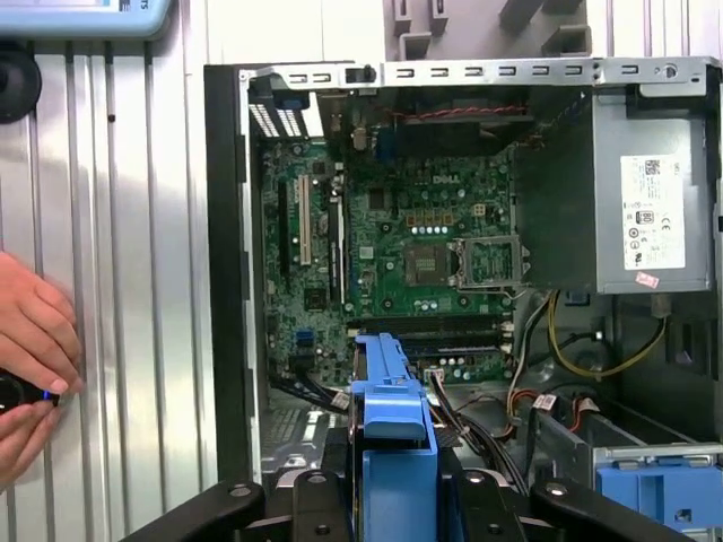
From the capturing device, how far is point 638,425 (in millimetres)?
360

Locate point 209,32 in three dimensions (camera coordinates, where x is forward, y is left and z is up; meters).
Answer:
(0.458, 0.154, 0.252)

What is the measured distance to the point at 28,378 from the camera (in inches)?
15.99

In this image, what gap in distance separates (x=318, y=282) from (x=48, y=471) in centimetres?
34.4

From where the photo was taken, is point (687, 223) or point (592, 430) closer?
point (687, 223)

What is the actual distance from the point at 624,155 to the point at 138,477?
0.526m

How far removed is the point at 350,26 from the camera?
0.460 meters

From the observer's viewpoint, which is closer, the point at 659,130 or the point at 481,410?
the point at 659,130

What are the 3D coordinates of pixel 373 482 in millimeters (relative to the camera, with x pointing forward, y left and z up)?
(127, -4, -59)

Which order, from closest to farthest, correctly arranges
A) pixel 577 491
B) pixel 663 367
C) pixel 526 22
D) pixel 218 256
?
1. pixel 577 491
2. pixel 218 256
3. pixel 663 367
4. pixel 526 22

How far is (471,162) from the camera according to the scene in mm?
442

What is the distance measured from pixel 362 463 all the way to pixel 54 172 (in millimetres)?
480

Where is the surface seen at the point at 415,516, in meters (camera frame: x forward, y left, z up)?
(0.125, -0.016, -0.068)

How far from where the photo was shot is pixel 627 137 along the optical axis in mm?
304

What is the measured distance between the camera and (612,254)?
0.304m

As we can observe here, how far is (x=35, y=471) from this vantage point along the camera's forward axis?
457mm

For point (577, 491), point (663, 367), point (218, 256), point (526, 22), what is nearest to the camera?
point (577, 491)

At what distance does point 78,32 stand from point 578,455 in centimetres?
57.2

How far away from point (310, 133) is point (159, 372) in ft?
0.935

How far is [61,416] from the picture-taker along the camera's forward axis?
456 millimetres

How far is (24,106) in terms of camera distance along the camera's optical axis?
17.71 inches

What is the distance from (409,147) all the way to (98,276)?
1.116ft

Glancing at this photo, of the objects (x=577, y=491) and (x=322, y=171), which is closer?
(x=577, y=491)
